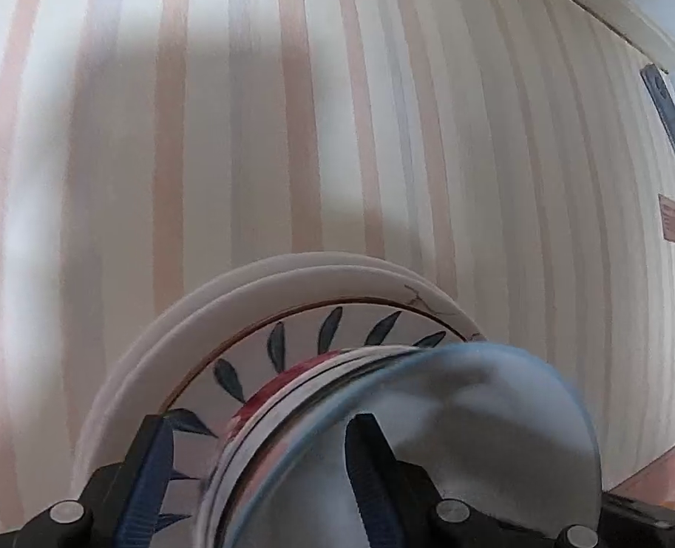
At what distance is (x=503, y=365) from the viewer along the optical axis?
10.4 centimetres

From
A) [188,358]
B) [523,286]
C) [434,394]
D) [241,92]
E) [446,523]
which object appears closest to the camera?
[446,523]

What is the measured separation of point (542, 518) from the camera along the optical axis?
0.383 ft

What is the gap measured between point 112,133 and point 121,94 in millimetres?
21

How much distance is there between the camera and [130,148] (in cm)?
18.0

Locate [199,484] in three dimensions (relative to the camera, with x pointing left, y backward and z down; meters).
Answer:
(0.047, -0.143, 0.075)

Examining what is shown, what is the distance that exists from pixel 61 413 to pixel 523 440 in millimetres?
173

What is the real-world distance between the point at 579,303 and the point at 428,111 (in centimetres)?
17.9

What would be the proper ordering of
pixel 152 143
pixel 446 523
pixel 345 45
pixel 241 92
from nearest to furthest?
1. pixel 446 523
2. pixel 152 143
3. pixel 241 92
4. pixel 345 45

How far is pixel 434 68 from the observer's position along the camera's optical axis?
0.26 m

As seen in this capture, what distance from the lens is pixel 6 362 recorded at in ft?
0.49

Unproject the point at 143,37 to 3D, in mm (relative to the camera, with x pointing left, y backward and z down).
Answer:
(89, -186, -119)

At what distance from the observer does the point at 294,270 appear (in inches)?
6.51

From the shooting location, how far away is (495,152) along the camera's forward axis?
0.28 metres

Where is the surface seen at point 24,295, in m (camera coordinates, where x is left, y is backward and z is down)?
(0.128, -0.155, 0.007)

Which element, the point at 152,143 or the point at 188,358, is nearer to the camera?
the point at 188,358

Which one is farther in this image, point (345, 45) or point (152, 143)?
point (345, 45)

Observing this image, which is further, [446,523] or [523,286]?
[523,286]

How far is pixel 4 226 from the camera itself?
0.15m

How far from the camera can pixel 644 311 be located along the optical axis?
14.24 inches

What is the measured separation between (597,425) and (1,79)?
455 millimetres

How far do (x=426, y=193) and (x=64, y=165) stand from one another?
185mm

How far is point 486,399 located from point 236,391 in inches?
3.32
